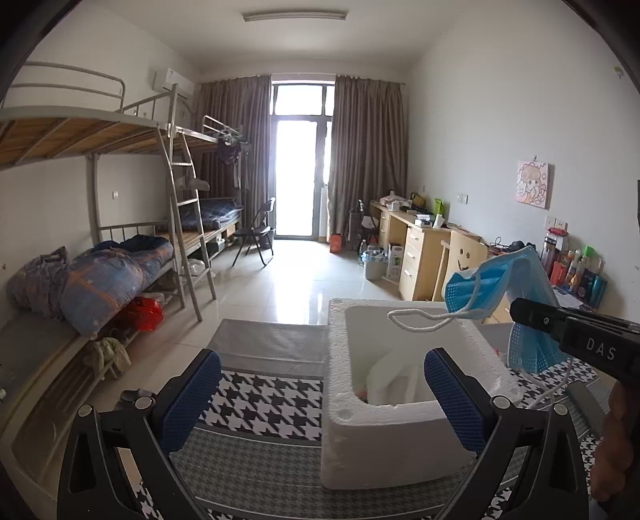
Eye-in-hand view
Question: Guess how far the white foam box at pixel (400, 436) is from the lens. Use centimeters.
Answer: 14.6 cm.

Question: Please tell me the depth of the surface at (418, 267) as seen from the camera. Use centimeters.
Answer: 184.0 cm.

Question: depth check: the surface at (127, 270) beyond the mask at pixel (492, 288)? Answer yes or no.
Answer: Yes.

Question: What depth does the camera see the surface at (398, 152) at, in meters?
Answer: 3.297 m.

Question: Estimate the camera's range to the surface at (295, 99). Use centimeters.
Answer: 309.0 cm.

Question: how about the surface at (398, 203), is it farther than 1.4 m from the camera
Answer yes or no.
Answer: Yes.

